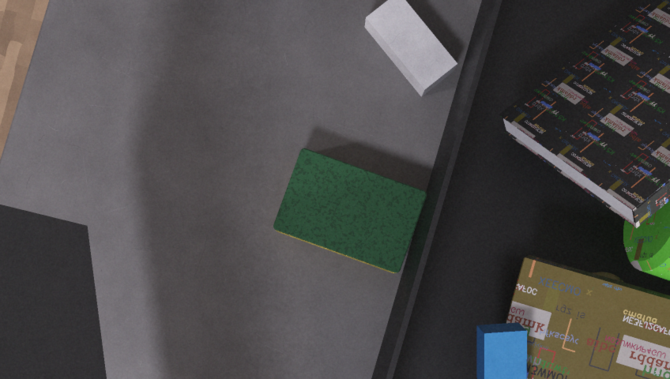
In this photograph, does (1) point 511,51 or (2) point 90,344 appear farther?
(1) point 511,51

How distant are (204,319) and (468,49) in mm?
327

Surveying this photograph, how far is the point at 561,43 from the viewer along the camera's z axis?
3.121 ft

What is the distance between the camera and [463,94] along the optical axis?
0.833 meters

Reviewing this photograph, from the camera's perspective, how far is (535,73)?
3.113 feet

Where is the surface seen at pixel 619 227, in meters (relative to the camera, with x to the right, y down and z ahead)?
(0.247, 0.033, 0.937)

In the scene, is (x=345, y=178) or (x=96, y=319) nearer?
(x=96, y=319)

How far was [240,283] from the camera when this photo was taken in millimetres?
935

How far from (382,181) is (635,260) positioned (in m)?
0.214

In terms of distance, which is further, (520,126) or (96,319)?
(520,126)

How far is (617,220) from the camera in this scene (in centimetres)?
93.7

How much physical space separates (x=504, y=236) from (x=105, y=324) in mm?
354

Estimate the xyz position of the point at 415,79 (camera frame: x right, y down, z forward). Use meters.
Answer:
(0.068, -0.094, 0.920)

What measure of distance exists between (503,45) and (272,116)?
21.3cm

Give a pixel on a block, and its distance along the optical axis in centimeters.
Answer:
(410, 45), 91.9 centimeters

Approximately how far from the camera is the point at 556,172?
941 millimetres

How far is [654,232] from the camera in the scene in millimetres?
814

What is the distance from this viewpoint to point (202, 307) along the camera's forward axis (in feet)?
3.061
